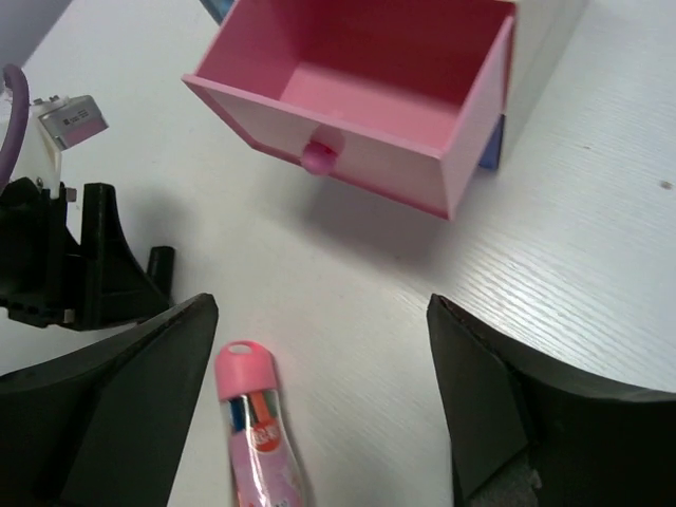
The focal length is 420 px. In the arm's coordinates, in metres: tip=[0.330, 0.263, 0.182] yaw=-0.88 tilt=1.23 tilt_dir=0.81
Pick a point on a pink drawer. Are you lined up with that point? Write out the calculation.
Pink drawer: pixel (372, 94)
Going straight down, the gripper lands at: (399, 352)
Error right in the picture ≈ 0.004 m
Error up in the picture ≈ 0.154 m
Picture right, in the arm's axes = (cos(yaw), sin(yaw)) = (cos(-0.88), sin(-0.88)) = (0.637, -0.771)
Picture up, in the arm's axes = (-sin(yaw), cos(yaw)) = (0.771, 0.637)
Move = error right × picture right + error up × picture up = 0.004 × (0.637, -0.771) + 0.154 × (0.771, 0.637) = (0.121, 0.095) m
Goal = tip + move = (0.330, 0.263) + (0.121, 0.095) = (0.451, 0.358) m
Length of the move = √(0.121² + 0.095²) = 0.154 m
Lined up (within 0.02 m)? 0.154 ≥ 0.02, so no
